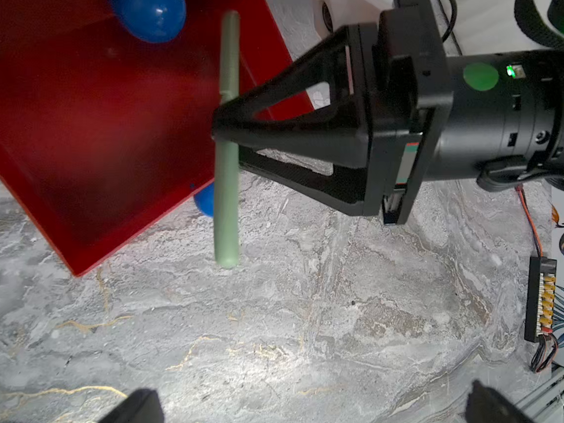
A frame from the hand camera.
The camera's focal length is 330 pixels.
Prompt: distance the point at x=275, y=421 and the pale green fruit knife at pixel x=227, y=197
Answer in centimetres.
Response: 23.0

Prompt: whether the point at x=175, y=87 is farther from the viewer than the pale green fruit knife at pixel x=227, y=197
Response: Yes

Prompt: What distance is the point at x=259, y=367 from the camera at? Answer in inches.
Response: 11.9

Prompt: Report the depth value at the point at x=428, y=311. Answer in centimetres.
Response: 41.2

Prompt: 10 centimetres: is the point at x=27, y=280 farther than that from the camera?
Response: Yes

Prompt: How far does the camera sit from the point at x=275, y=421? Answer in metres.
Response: 0.310

